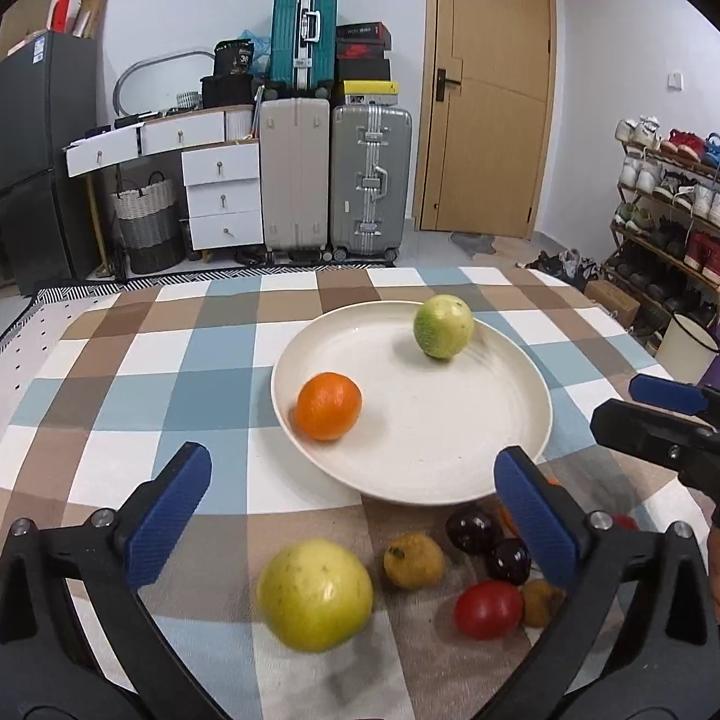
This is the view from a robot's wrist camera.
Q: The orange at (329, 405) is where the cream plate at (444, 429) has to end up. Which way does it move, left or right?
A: left
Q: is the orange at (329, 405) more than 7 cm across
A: no
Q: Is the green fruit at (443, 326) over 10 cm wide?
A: no
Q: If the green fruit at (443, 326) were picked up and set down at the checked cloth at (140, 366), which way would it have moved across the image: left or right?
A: left
